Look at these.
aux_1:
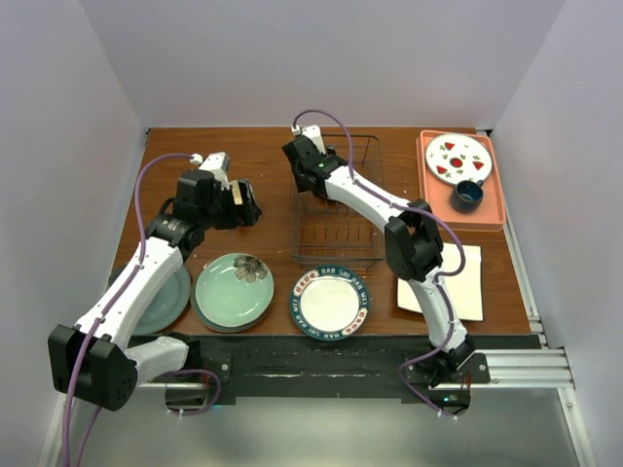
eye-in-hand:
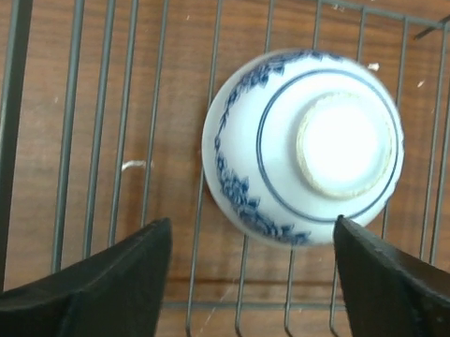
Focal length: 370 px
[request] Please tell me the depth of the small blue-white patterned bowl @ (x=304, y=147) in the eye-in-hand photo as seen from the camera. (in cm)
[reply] 16.3 cm
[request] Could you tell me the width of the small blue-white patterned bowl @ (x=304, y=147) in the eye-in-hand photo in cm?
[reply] 10.6 cm
